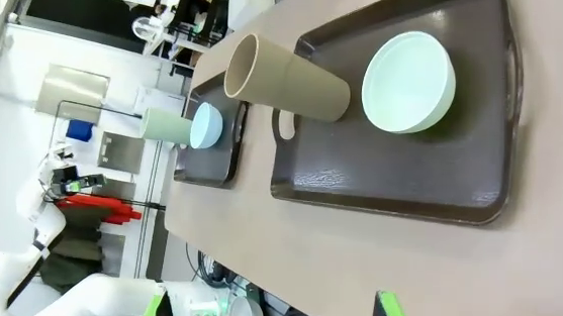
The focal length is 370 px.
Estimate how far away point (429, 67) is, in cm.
35.7
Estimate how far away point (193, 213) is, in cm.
96.2
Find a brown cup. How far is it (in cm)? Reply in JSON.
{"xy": [287, 80], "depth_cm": 43.4}
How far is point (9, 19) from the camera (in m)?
3.078
